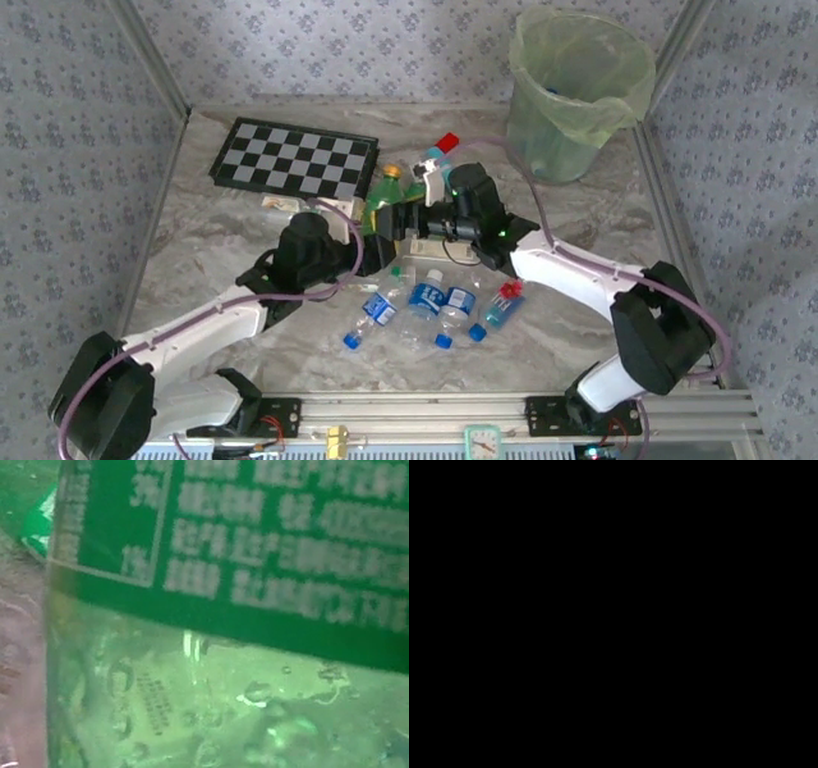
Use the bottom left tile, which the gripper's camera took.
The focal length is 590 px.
- Camera distance of the green bottle located at <268, 542>?
- 59 mm
- Camera distance of the surface at <191, 661>?
- 66 mm
- Camera distance of the surface at <14, 563>?
- 281 mm
- Camera distance of the surface at <5, 606>?
- 268 mm
- Camera distance of the surface at <5, 616>?
- 266 mm
- Camera distance of the surface at <311, 663>?
- 61 mm
- So how far away from us is the surface at <332, 730> in this picture?
- 63 mm
